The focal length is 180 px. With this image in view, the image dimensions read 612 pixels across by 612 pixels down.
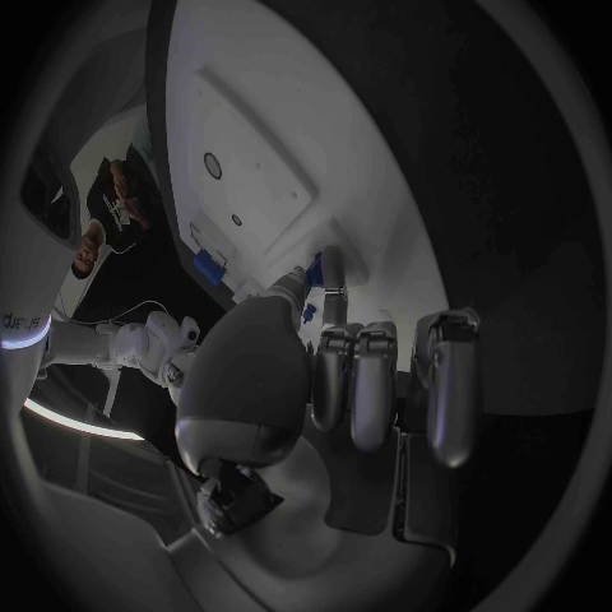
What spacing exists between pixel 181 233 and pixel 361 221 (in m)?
0.377

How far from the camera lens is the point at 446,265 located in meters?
0.099

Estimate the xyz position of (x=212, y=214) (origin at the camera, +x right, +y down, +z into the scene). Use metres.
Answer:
(-0.123, -0.096, 0.190)

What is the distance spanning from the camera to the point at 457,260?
92 millimetres

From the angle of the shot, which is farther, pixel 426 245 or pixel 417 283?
pixel 417 283

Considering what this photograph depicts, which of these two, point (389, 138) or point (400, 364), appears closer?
point (389, 138)

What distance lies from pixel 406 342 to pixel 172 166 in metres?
0.339

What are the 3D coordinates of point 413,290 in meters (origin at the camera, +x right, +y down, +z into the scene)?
(0.085, -0.011, 0.123)

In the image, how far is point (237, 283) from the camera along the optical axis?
1.053ft

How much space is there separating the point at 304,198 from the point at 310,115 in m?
0.043

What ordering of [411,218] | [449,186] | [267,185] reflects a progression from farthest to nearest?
1. [267,185]
2. [411,218]
3. [449,186]

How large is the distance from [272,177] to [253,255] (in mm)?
119

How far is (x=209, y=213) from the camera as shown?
19.2cm

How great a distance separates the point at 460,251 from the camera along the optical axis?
8.6 cm

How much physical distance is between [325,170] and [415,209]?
0.188 ft

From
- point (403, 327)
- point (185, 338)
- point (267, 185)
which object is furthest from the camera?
point (185, 338)

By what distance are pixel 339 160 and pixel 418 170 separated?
0.045m

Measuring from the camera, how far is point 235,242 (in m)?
0.213

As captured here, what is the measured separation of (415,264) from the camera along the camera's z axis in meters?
0.107

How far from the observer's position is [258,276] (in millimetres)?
249

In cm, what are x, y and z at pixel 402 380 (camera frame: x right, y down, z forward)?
(16.1, 10.0, 25.9)

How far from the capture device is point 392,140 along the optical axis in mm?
68

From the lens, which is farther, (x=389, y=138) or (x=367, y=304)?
(x=367, y=304)
